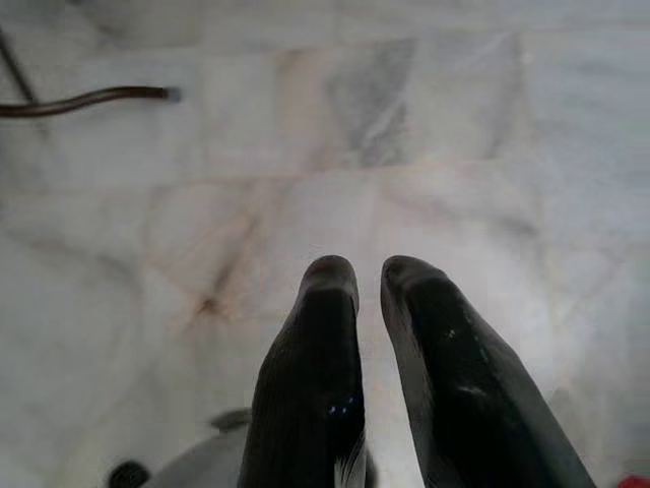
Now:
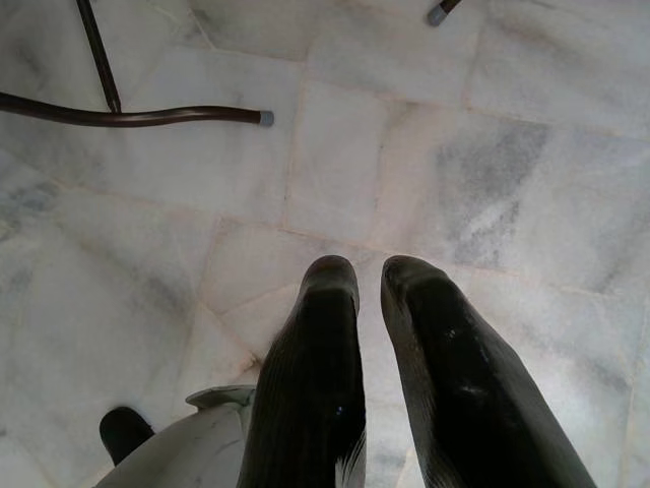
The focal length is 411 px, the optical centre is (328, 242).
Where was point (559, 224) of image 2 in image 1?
[442, 113]
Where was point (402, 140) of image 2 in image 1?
[294, 82]
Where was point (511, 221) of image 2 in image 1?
[402, 121]
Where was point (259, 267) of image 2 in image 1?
[194, 219]
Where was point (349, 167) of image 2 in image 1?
[254, 115]
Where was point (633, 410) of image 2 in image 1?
[546, 248]
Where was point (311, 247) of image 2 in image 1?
[236, 190]
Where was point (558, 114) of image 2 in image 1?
[418, 28]
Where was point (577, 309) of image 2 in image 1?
[477, 178]
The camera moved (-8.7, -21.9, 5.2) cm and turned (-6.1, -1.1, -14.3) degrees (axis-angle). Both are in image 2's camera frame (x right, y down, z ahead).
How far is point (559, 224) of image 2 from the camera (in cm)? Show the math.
Same point in image 1: (442, 113)
Lens distortion: small
Corrected for the turn = (442, 113) rotated by (6.1, 1.1, 14.3) degrees = (490, 98)
Shift in y = 98 - 224 = -126 px
Pixels from centre = 98 - 242 = -144 px
Depth = (focal length * move down - pixels from centre * move ahead) / shift = (411 * (-21.9) - (-144) * 5.2) / (-126) = (-9000.9 - (-748.8)) / (-126) = -8252.1 / (-126) = 65.5 cm
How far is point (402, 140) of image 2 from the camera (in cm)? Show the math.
Same point in image 1: (294, 82)
Lens distortion: small
Corrected for the turn = (294, 82) rotated by (6.1, 1.1, 14.3) degrees = (349, 27)
Shift in y = 27 - 140 = -113 px
Pixels from centre = 27 - 242 = -215 px
Depth = (focal length * move down - pixels from centre * move ahead) / shift = (411 * (-21.9) - (-215) * 5.2) / (-113) = (-9000.9 - (-1118)) / (-113) = -7882.9 / (-113) = 69.8 cm
